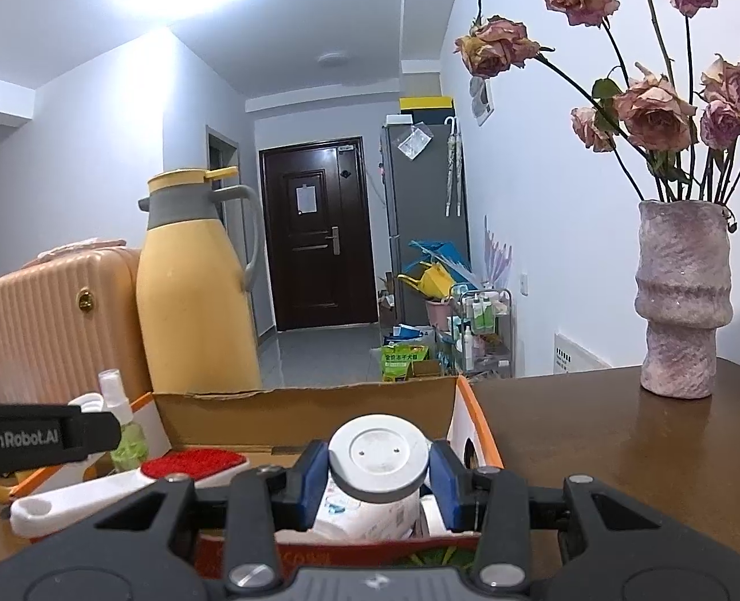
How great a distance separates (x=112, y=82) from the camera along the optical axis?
2.396 m

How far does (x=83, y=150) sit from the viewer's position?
246.0 centimetres

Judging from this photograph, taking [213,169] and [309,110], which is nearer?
[213,169]

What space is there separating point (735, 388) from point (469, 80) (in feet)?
7.876

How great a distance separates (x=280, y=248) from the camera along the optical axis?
4583 millimetres

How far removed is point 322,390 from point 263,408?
65 mm

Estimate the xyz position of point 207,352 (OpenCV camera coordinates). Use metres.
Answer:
(-0.183, 0.055, 0.453)

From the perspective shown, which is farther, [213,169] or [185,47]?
[213,169]

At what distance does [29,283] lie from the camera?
0.424 m

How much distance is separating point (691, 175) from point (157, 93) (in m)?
3.023

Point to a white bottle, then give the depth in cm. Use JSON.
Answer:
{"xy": [361, 515], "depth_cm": 20.3}

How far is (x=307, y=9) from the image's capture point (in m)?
2.588

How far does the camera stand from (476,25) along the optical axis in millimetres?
327

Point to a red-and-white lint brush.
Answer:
(149, 481)

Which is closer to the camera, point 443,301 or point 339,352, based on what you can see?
point 443,301

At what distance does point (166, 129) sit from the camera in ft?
8.302

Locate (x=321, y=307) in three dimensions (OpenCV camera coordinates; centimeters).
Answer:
(-52.8, 7.6, 465.0)

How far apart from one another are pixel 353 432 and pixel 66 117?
356.8 cm

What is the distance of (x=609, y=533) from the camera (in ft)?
0.203

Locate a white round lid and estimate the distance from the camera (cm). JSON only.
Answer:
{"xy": [378, 455], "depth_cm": 15.1}
